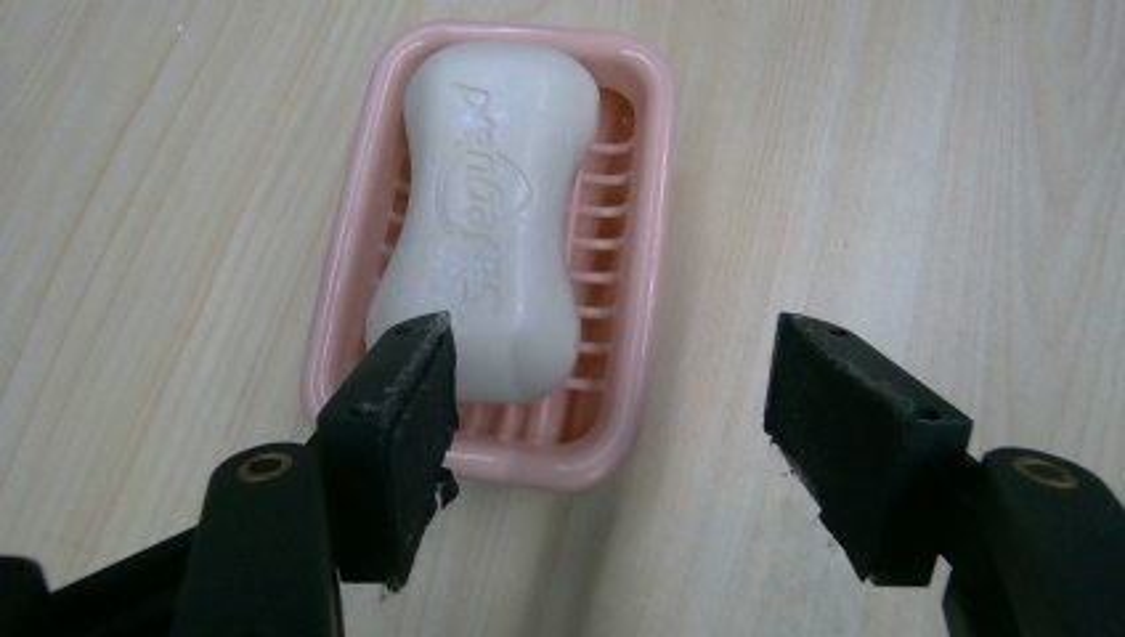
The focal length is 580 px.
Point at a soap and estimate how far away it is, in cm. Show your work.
Location: (502, 99)
Endpoints: (467, 398), (498, 43)
Span in the image = √((498 - 467)² + (398 - 43)²) = 356 px
Actual span ≈ 8.7 cm
Depth = focal length · actual span / span in the image = 580 · 8.7 / 356 = 14.2 cm
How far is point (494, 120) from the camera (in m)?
0.136
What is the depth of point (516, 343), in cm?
12.7
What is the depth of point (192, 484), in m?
0.170
